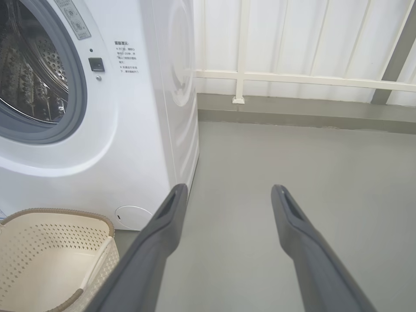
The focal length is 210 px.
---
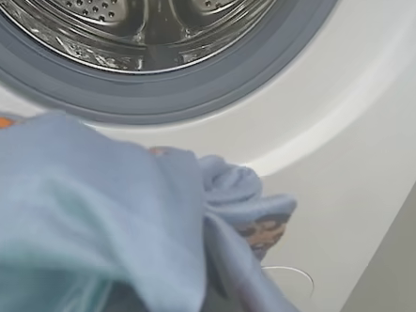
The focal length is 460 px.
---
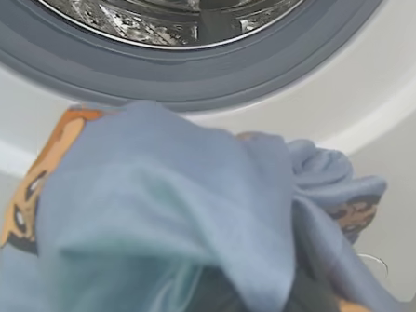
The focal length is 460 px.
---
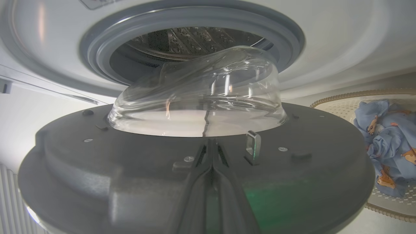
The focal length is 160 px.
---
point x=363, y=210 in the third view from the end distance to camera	474 millimetres
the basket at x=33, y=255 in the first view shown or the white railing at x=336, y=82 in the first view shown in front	the basket
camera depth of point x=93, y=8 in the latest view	122 millimetres
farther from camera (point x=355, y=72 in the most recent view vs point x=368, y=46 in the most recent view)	point x=355, y=72 in the most recent view
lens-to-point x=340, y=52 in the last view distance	225 millimetres
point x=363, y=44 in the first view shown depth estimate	1105 millimetres
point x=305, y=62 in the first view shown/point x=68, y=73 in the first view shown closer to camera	point x=68, y=73 in the first view shown
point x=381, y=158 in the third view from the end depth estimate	434 millimetres
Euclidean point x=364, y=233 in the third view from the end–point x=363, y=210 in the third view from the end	36 millimetres
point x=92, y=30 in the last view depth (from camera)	146 millimetres
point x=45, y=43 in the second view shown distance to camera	401 millimetres
